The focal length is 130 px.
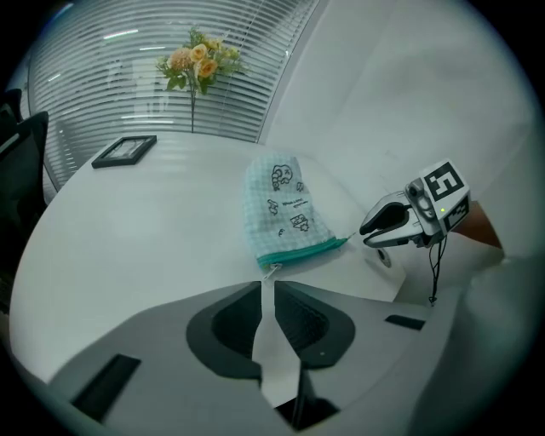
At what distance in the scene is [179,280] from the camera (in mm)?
109

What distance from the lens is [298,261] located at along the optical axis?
170 millimetres

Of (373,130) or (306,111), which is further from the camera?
(306,111)

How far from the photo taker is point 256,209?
0.175m

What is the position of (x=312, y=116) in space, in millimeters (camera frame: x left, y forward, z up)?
(-185, 469, 463)

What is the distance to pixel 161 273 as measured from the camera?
4.15 inches

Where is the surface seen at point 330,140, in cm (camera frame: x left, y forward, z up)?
(-30.0, 55.8, 40.3)

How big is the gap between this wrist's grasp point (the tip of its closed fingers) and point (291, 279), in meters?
0.051

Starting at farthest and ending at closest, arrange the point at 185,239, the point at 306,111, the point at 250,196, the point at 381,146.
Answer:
the point at 306,111
the point at 381,146
the point at 250,196
the point at 185,239

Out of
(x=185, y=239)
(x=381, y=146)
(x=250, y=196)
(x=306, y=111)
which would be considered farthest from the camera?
(x=306, y=111)

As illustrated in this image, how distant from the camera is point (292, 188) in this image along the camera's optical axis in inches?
8.59

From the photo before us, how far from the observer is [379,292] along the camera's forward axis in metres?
0.177

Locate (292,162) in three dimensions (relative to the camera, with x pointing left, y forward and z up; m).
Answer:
(-0.038, 0.218, 0.103)

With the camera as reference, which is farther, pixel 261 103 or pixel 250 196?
pixel 261 103

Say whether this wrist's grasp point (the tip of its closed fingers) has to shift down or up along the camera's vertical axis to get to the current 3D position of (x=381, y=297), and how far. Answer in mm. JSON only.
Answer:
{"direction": "down", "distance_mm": 90}

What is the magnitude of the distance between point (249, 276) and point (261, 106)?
0.563 m

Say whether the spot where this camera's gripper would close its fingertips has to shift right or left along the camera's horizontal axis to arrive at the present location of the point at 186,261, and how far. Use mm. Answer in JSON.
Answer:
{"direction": "left", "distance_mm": 103}

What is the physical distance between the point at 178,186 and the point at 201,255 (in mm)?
142

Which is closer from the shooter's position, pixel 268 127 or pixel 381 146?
pixel 381 146

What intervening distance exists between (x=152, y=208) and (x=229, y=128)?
44.4cm

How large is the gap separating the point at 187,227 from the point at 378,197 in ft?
1.838

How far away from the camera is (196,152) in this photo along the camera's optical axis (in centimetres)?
28.5

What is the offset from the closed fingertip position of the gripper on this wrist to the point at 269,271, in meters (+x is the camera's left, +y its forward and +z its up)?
(0.011, 0.039, -0.009)

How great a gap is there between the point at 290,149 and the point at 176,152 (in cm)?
49.1

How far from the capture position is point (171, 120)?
323mm

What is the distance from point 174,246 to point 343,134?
720 millimetres

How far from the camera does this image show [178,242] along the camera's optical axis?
5.30 inches
